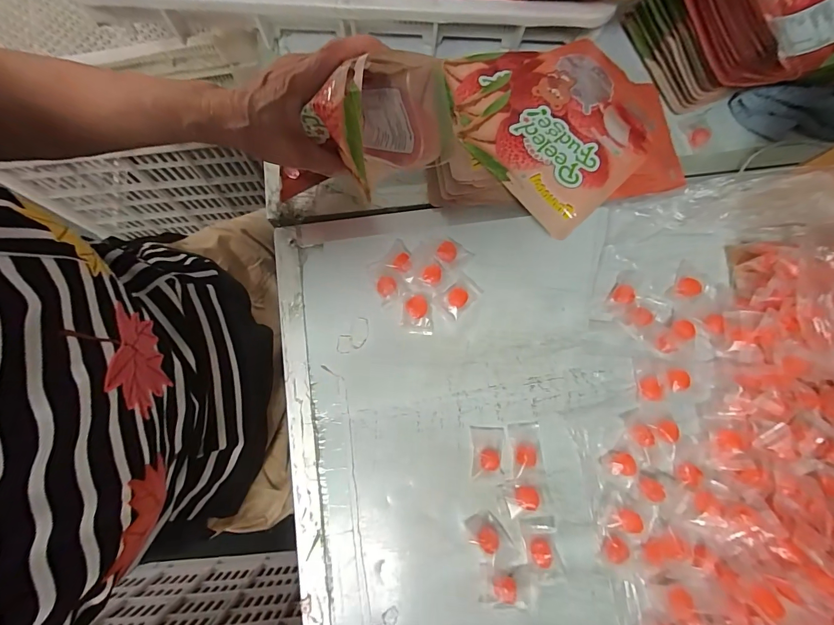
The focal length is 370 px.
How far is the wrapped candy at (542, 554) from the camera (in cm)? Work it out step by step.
Opposite edges: (534, 517), (548, 583)
Real span ≈ 6.3 cm
Span in the image = √((548 - 534)² + (583 - 517)²) = 67 px
Distance from the camera = focal length × real span / span in the image = 370 × 6.3 / 67 = 34.8 cm
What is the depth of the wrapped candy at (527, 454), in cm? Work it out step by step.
Opposite edges: (522, 423), (527, 474)
Real span ≈ 5.1 cm
Span in the image = √((527 - 522)² + (474 - 423)²) = 51 px
Distance from the camera = focal length × real span / span in the image = 370 × 5.1 / 51 = 37.0 cm
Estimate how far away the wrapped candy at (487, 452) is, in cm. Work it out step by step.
Opposite edges: (487, 427), (487, 477)
Real span ≈ 5.0 cm
Span in the image = 477 - 427 = 50 px
Distance from the camera = focal length × real span / span in the image = 370 × 5.0 / 50 = 37.0 cm
